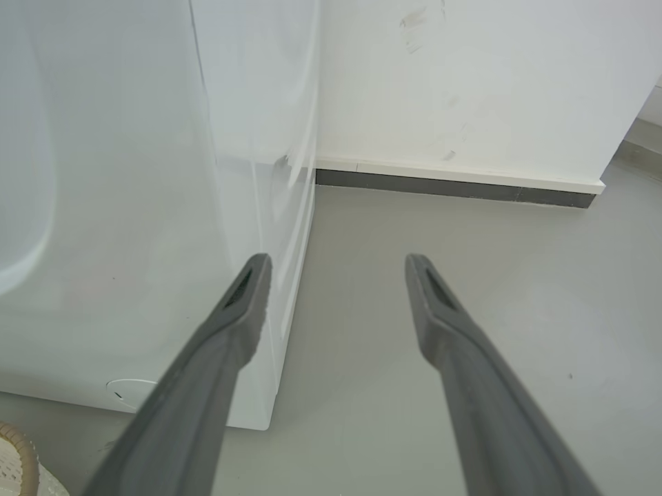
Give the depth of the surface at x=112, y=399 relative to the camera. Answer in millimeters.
~381mm

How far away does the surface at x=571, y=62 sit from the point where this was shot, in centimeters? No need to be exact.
~62cm

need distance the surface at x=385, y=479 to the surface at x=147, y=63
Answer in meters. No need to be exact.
~0.46m

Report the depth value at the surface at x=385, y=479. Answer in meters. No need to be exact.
~0.40m

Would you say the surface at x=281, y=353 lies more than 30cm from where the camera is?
Yes

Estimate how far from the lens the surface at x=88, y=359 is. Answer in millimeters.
~313mm

